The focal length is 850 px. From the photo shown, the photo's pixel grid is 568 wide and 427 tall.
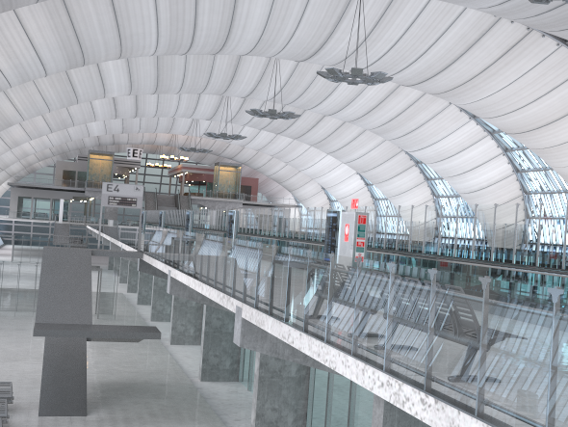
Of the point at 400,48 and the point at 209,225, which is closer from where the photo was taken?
the point at 400,48

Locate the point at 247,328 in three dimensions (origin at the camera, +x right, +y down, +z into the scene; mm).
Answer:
(-614, 1980, 14848)

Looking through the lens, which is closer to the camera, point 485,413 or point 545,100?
point 485,413

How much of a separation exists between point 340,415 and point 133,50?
32.1 meters

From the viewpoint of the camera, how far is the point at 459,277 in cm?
676

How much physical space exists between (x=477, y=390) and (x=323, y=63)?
162 feet

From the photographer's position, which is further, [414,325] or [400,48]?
[400,48]

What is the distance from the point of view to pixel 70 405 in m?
27.8

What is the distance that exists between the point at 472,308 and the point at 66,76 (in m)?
59.4

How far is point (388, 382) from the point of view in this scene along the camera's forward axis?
811 centimetres

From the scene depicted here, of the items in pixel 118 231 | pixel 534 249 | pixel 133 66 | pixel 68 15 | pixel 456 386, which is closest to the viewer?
pixel 456 386

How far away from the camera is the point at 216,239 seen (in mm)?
17735

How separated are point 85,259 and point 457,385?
2627 centimetres

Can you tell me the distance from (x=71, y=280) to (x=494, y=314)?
25.3 m

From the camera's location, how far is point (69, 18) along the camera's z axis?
145 feet

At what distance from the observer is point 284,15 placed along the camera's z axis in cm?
4715

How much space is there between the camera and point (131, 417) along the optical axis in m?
27.4

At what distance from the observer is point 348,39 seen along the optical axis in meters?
49.5

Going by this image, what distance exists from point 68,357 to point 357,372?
77.0ft

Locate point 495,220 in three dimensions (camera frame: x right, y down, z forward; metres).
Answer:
(4.78, 0.15, 18.99)

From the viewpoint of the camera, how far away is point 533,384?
5.57 meters

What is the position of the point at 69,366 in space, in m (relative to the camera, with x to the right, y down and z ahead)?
(-7.31, 5.26, 30.04)

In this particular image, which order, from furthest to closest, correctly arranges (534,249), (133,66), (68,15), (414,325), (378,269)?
(133,66) > (68,15) > (534,249) > (378,269) > (414,325)
